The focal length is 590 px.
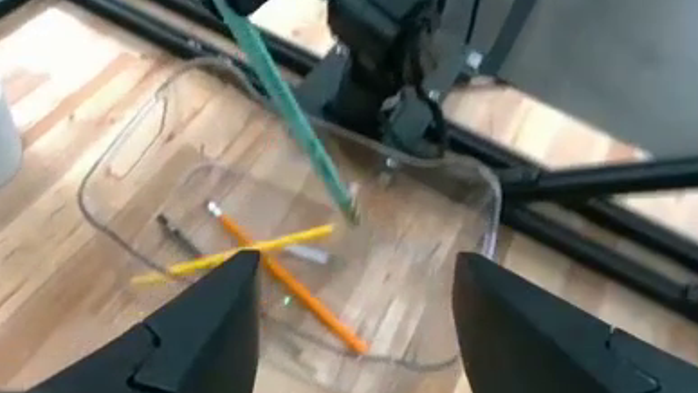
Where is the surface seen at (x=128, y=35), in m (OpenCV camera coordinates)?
(-0.232, -0.170, 0.595)

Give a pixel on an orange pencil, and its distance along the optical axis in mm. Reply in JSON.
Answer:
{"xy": [332, 319], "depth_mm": 447}

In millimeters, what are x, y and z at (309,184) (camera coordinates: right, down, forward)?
(-36, -11, 526)

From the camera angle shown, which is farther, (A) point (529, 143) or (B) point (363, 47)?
(A) point (529, 143)

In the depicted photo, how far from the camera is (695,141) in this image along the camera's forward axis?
2.11 m

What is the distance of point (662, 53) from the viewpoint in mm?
2411

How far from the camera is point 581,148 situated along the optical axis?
0.63m

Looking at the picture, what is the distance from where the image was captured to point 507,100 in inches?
25.61

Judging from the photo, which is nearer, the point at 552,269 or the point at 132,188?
the point at 132,188

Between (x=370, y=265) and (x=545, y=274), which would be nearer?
(x=370, y=265)

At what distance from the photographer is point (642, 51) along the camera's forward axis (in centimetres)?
239.2

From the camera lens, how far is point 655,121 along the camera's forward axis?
6.975ft

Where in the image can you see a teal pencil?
(257, 49)

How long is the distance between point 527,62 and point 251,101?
1.83 meters

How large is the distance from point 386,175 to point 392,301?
0.13m

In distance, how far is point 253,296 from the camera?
0.09 meters

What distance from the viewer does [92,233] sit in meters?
0.45

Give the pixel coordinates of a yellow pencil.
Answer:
(226, 255)

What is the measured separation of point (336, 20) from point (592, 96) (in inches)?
75.28

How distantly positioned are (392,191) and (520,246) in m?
0.12
